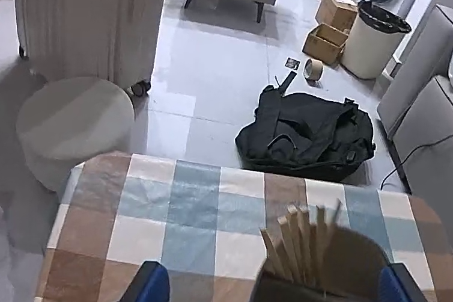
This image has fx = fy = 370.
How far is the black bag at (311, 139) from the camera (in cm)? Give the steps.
Real size ≈ 34.4 cm
Opposite edges: (256, 112), (361, 164)
Size in pixels = √((361 − 256)² + (164 − 112)²) = 117 px
Distance from the camera = focal length × real size ÷ size in pixels = 370 × 34.4 ÷ 117 = 108.8 cm
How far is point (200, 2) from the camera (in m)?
1.637
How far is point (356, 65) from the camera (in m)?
1.533
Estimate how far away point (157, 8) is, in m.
0.862
